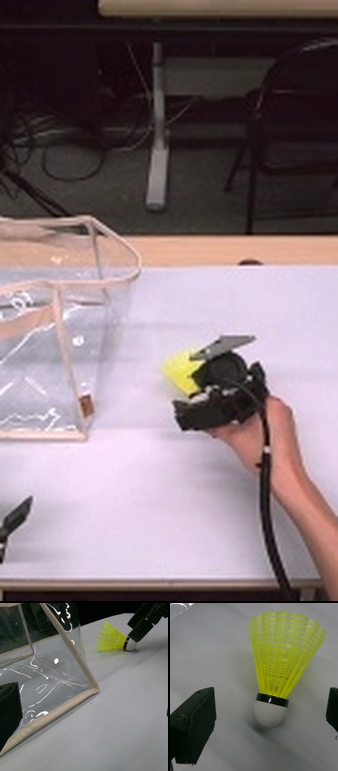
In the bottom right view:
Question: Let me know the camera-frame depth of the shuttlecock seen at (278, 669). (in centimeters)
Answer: 11.2

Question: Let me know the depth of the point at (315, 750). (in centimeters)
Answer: 12.3

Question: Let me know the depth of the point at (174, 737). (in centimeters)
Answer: 6.2

